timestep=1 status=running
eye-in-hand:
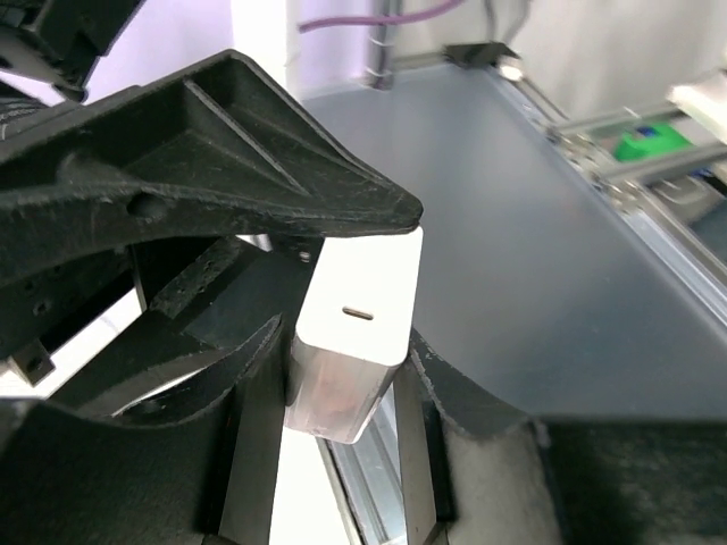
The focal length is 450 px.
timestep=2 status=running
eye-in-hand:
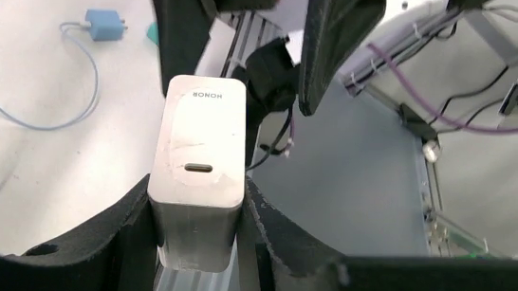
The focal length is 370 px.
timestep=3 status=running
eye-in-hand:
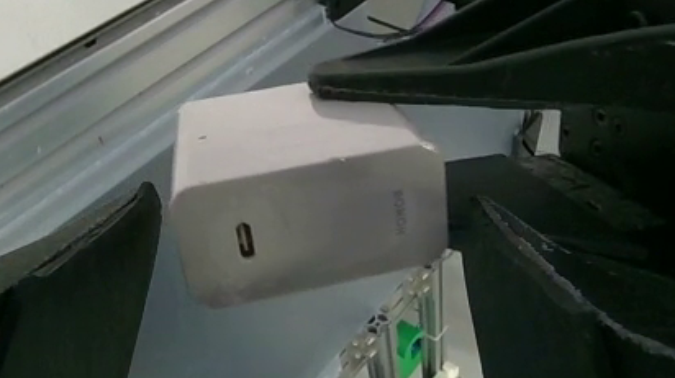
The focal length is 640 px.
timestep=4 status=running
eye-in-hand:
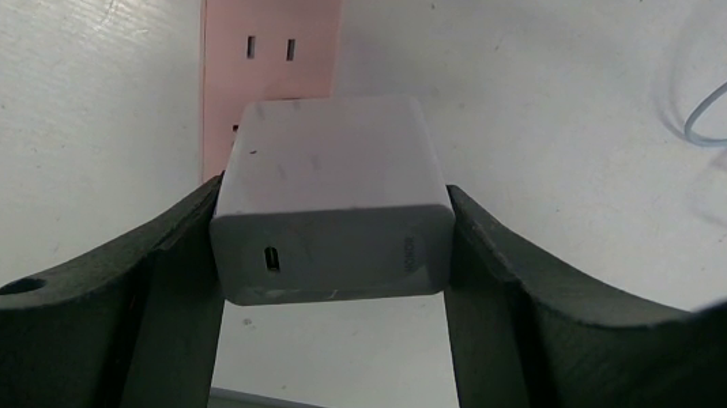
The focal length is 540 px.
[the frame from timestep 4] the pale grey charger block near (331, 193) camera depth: 119 millimeters
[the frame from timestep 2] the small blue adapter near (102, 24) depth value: 535 millimeters
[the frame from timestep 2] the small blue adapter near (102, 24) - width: 51 millimeters
